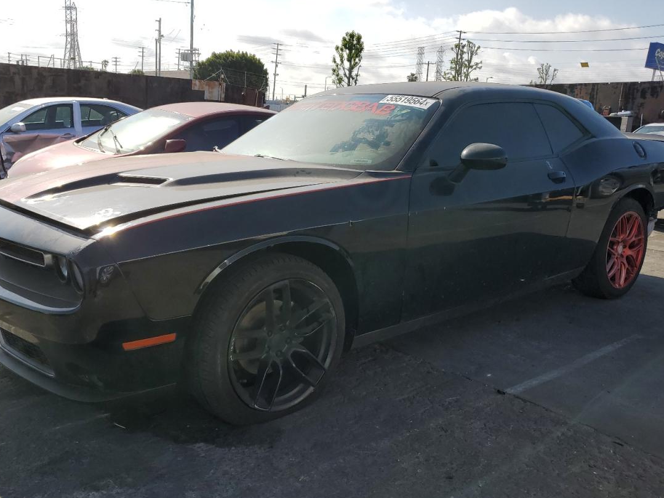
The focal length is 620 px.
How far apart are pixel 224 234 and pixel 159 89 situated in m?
25.4

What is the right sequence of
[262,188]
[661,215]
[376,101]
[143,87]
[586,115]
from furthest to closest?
[143,87]
[661,215]
[586,115]
[376,101]
[262,188]

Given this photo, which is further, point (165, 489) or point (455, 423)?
point (455, 423)

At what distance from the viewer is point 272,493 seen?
225cm

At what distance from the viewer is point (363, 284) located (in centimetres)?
295

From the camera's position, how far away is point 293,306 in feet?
9.06

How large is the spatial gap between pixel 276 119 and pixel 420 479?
261 cm

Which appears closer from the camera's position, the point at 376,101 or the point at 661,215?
the point at 376,101

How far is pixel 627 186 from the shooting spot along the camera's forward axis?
4505 millimetres

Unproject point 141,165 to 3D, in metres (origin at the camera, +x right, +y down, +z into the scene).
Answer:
(-1.00, -0.44, 3.26)

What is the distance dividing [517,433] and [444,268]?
918 mm

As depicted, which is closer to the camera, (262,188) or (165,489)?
(165,489)

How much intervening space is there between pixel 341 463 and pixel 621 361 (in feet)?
6.58

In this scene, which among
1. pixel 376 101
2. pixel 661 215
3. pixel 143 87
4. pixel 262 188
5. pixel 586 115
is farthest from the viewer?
pixel 143 87

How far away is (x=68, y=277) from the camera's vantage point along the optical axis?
2.29 m

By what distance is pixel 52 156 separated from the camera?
22.1ft

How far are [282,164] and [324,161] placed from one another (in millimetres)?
229

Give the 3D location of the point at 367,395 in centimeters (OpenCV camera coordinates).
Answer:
(18, 72, 306)

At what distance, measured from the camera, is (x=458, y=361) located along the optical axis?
11.5 feet

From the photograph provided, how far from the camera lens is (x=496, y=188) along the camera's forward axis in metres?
3.49

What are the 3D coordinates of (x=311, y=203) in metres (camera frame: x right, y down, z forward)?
(-0.09, -0.20, 2.76)

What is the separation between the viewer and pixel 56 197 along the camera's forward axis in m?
2.73

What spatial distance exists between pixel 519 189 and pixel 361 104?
1.06 m
